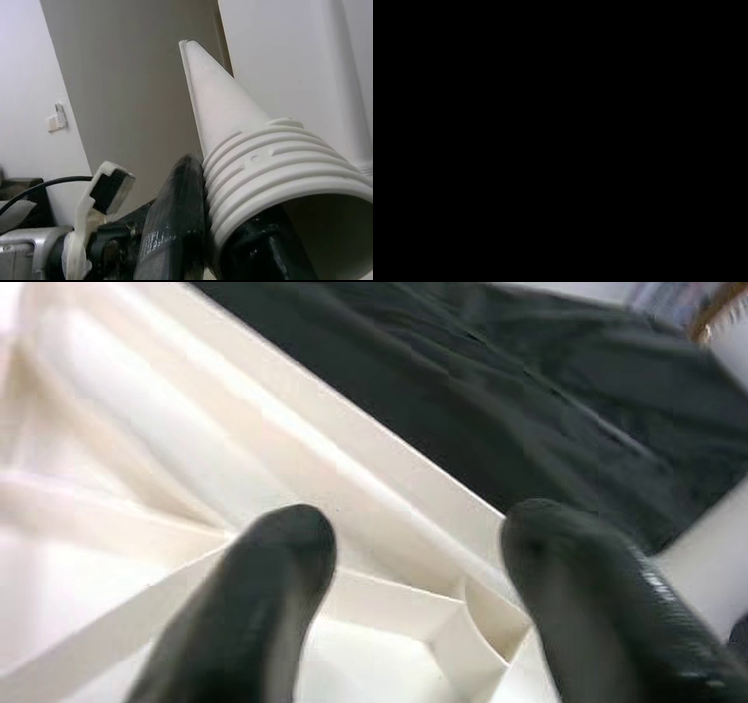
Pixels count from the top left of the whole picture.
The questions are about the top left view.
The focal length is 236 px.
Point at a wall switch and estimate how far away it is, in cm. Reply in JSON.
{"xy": [56, 117], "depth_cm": 100.8}
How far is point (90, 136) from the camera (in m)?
0.90
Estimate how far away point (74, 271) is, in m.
0.17
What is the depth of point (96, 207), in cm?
18.3
